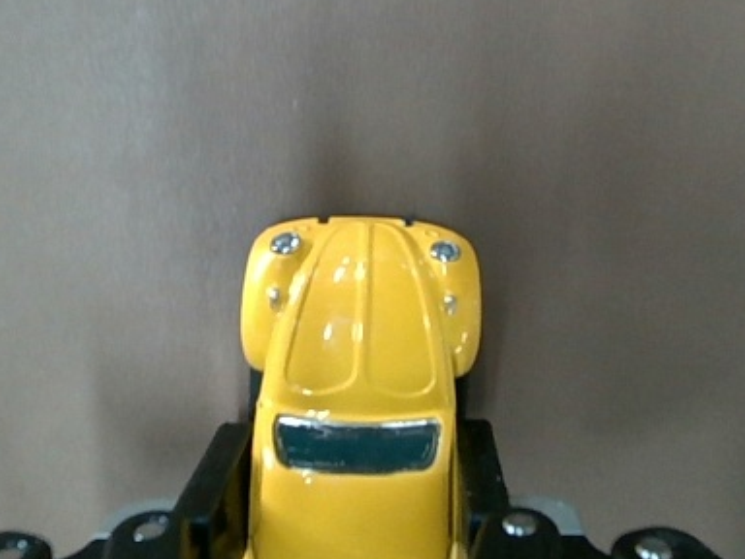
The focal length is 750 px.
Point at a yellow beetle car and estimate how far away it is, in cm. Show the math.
Pixel: (361, 305)
Edge pixels: (255, 425), (455, 427)
Size in pixels = sqrt((455 - 255)^2 + (427 - 425)^2) = 200 px
Actual size ≈ 3.4 cm
Distance = focal length * actual size / size in pixels = 750 * 3.4 / 200 = 12.8 cm
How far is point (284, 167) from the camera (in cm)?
16.0
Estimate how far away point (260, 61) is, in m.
0.158
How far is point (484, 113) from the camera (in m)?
0.161
